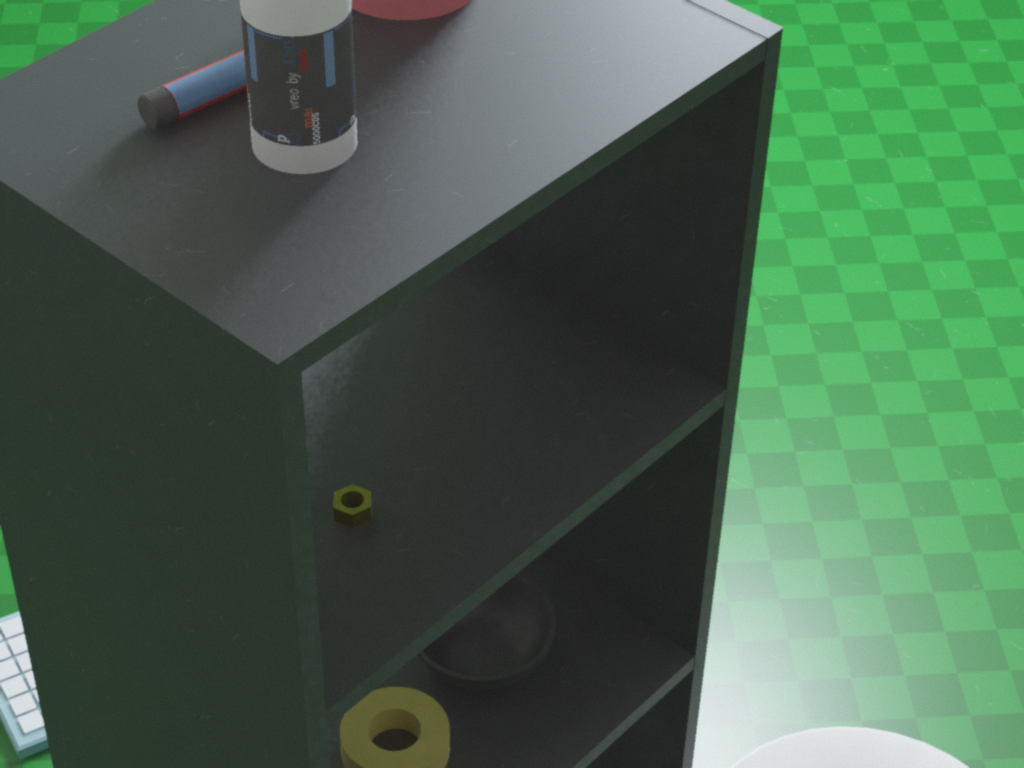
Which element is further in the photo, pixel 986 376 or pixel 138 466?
pixel 986 376

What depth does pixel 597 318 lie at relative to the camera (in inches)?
47.18

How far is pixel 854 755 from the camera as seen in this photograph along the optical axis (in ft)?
5.047

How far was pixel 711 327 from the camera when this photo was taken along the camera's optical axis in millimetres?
1138

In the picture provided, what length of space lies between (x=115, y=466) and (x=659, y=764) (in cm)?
56.3

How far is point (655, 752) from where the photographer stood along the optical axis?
4.600 feet

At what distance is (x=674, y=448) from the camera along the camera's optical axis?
1216 millimetres

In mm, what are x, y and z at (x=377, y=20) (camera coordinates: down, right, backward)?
(-177, -65, -1007)

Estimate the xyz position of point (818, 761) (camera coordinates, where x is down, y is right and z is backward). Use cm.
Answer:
(28.0, 22.7, -153.5)

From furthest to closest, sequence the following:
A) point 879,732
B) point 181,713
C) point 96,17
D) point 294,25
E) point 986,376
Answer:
point 96,17, point 986,376, point 879,732, point 181,713, point 294,25

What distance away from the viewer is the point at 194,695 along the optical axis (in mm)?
1050

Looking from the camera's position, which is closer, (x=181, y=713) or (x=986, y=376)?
(x=181, y=713)

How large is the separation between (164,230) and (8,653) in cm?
79.9

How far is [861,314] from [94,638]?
1.015 metres

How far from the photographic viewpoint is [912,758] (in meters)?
1.534

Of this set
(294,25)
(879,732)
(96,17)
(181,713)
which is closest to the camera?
(294,25)

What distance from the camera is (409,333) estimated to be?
118.6 centimetres

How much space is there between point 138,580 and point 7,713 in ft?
1.918

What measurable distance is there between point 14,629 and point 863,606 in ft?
2.206

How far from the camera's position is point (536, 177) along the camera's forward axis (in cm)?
91.5

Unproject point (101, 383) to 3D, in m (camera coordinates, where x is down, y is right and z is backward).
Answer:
(0.000, -0.186, -0.940)

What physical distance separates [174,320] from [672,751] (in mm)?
642
